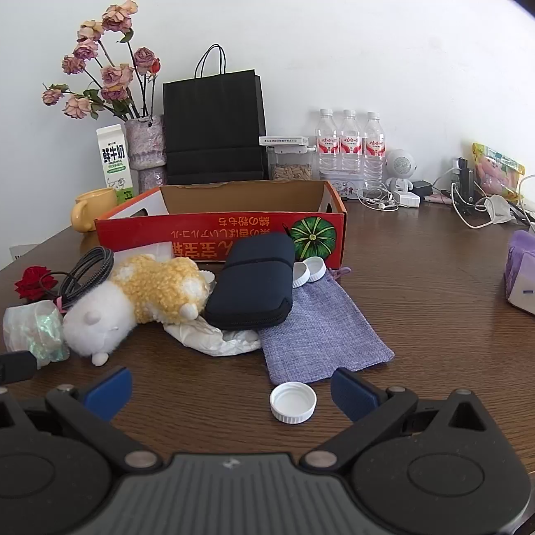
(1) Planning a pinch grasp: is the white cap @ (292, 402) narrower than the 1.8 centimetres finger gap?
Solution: nope
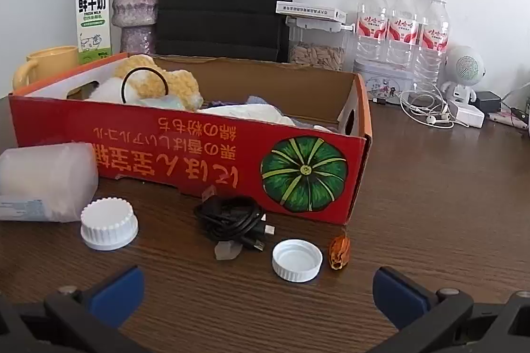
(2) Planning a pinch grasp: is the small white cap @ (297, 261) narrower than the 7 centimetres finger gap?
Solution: yep
